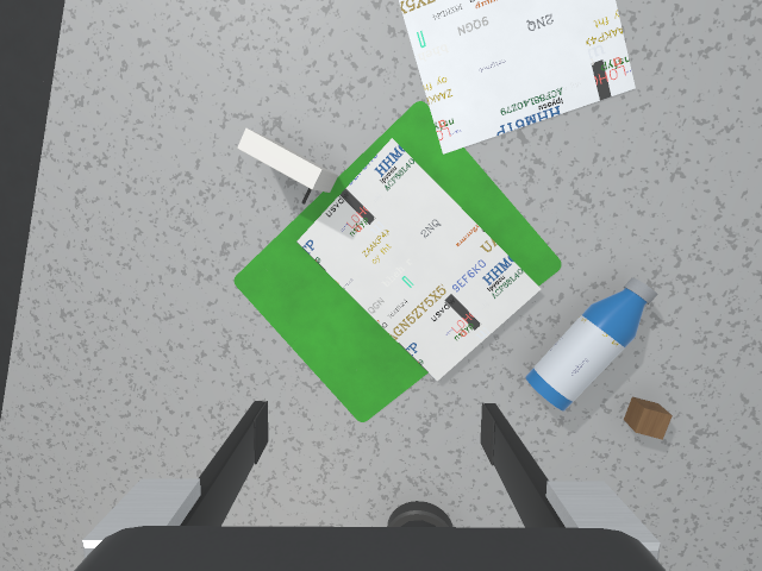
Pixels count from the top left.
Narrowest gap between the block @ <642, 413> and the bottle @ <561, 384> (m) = 0.065
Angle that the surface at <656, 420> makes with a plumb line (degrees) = 90
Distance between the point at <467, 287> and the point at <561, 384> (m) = 0.146
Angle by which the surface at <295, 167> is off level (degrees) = 0
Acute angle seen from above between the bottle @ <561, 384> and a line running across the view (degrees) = 53
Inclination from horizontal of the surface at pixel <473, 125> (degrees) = 0
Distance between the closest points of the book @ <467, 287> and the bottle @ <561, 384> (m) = 0.051
